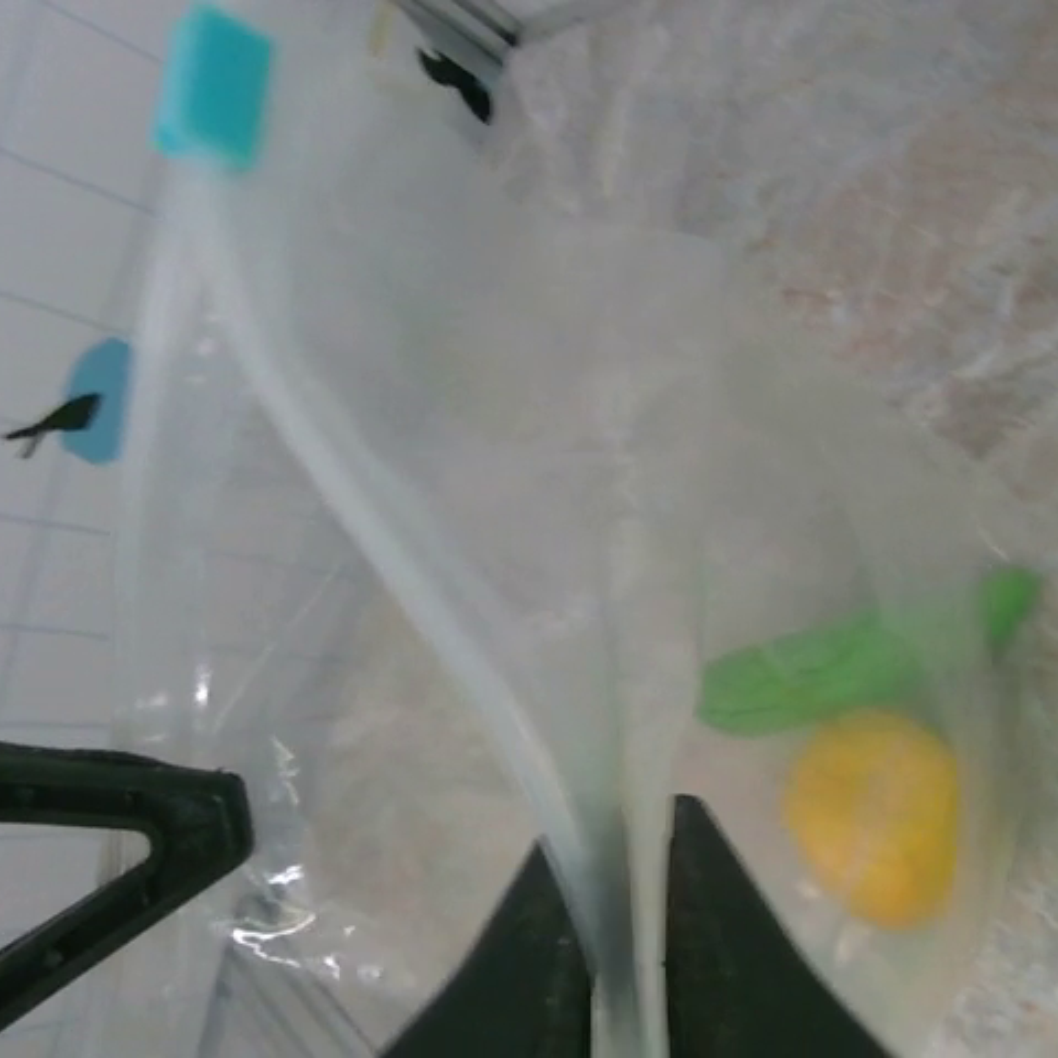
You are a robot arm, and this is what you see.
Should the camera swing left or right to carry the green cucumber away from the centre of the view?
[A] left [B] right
A

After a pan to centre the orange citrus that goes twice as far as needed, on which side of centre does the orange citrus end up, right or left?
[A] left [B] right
A

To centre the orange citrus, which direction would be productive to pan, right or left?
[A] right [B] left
A

